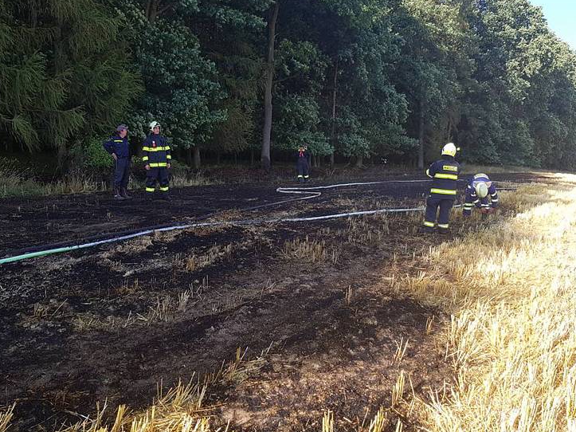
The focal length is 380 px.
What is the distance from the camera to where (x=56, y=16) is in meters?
10.2

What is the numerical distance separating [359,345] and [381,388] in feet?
1.59

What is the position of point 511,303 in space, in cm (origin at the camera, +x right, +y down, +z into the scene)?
(209, 82, 350)

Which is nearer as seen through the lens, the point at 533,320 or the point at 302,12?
the point at 533,320

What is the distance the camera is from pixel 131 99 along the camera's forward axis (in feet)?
40.3

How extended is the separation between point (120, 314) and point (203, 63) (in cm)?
1280

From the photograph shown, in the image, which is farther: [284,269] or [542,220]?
[542,220]

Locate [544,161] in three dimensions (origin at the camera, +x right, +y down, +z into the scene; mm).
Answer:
(28282, -6008, 41189)

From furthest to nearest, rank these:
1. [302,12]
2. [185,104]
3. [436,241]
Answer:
1. [302,12]
2. [185,104]
3. [436,241]

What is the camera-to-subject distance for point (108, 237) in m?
5.21

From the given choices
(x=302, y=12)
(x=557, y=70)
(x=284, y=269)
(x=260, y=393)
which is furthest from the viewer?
(x=557, y=70)

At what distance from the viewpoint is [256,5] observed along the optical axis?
15668mm

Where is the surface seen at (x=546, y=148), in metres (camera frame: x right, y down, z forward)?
(26.95, -7.02, 39.01)

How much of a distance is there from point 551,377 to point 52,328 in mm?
3438

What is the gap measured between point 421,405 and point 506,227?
19.2ft

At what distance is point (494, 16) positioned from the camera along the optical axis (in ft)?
113

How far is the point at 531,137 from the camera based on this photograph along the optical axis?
123 ft

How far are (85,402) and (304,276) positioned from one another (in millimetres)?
2572

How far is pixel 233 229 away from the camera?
6.19m

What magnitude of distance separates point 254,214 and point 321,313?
450 cm

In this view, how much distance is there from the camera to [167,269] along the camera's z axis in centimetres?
435

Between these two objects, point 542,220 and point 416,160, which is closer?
point 542,220

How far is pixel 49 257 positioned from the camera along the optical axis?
175 inches
